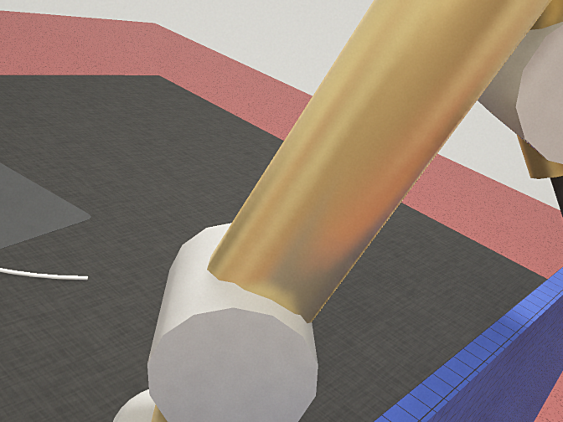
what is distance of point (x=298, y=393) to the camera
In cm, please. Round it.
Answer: 41 cm
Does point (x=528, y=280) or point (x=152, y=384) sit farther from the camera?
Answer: point (x=528, y=280)
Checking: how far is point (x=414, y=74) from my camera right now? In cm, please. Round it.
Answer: 34 cm
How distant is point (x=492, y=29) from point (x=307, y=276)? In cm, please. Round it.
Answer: 17 cm
